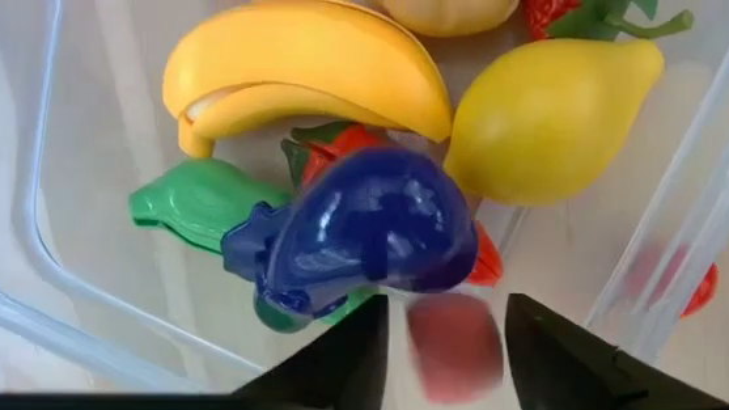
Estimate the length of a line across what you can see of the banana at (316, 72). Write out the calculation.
Actual size ≈ 8.7 cm
Edge pixels: (164, 83), (435, 65)
Apparent size = √((435 - 164)² + (83 - 65)²) = 272 px
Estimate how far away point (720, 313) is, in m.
0.149
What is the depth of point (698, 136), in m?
0.139
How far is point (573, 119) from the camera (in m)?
0.106
